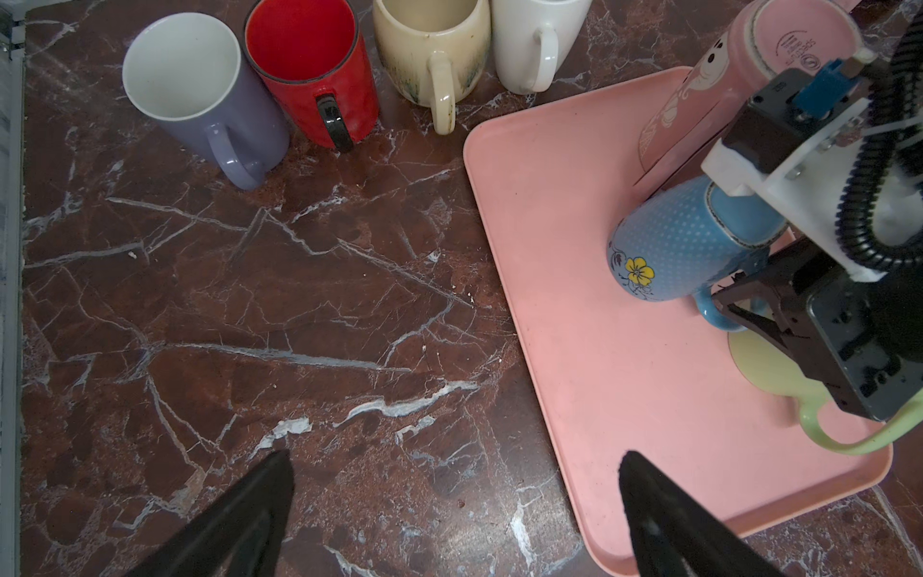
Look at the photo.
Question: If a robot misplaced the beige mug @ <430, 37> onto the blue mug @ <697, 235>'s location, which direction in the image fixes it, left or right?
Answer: left

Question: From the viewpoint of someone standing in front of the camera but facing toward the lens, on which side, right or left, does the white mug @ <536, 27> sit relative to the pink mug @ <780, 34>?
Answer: right

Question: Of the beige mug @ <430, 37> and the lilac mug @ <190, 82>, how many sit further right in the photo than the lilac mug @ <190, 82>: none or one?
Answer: one

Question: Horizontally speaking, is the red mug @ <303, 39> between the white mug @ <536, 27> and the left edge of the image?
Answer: yes

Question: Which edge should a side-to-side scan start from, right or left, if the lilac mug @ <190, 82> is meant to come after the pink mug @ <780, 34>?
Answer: right

